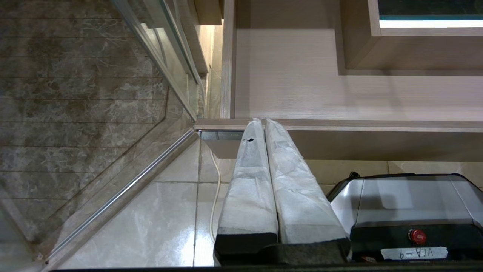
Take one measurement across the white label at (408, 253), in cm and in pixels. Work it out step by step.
True size ~ 12.8 cm
Edges: (382, 254), (447, 252)
Size in pixels = sqrt((447 - 382)**2 + (254 - 252)**2) = 65 px
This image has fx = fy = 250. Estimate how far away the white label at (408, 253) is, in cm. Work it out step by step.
Distance = focal length * true size / size in pixels = 250 * 12.8 / 65 = 49.2 cm
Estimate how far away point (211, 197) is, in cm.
74.0
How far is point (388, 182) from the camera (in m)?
0.501
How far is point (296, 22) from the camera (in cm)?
58.3
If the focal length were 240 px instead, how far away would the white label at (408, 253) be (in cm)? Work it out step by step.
Distance = focal length * true size / size in pixels = 240 * 12.8 / 65 = 47.3 cm
